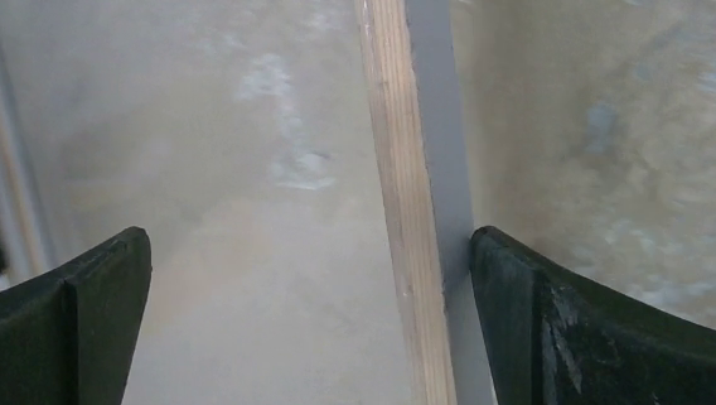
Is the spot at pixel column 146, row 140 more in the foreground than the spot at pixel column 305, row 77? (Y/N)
N
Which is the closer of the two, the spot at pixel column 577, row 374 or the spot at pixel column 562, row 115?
the spot at pixel column 577, row 374
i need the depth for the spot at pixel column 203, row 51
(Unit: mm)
232 mm
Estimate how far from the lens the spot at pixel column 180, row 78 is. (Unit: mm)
245 mm
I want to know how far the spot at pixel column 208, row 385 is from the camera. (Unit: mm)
302 mm
